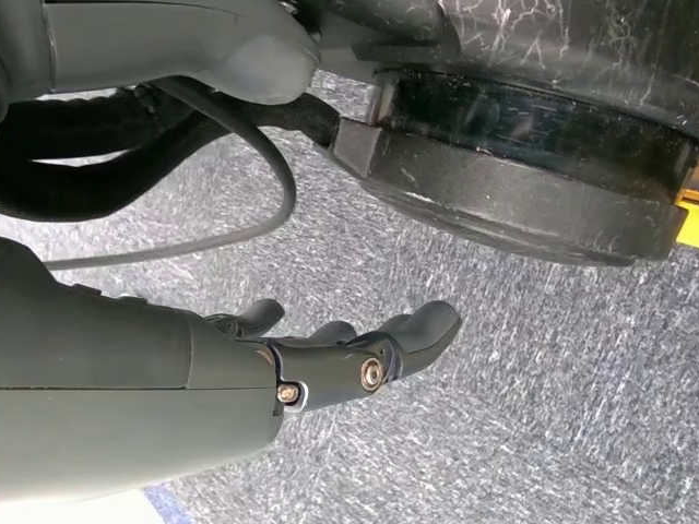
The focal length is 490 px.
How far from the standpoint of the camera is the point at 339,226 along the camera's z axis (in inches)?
28.34

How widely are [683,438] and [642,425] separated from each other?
0.036 metres

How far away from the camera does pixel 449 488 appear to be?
2.165 feet

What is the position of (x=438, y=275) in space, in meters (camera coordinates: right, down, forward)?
(0.115, 0.018, 0.643)

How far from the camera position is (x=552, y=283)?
57.0cm

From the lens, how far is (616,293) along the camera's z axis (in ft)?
1.756

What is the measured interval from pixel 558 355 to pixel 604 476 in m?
0.141

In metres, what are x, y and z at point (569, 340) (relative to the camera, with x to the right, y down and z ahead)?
(0.249, 0.089, 0.566)

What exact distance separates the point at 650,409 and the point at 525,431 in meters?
0.136

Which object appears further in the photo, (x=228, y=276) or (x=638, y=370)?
(x=228, y=276)

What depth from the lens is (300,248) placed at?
0.762 m

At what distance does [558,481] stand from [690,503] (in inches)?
4.95

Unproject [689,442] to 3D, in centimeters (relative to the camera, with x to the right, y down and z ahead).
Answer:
(34.8, 18.6, 51.3)

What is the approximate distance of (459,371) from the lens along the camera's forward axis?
64.1 centimetres

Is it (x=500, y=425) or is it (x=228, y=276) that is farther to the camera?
(x=228, y=276)

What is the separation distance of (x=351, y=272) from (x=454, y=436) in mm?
263

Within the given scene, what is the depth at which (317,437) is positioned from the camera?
779 millimetres

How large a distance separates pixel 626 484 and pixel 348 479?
0.378 meters

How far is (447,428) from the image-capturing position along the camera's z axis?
65.8 cm

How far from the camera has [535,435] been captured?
0.595 meters
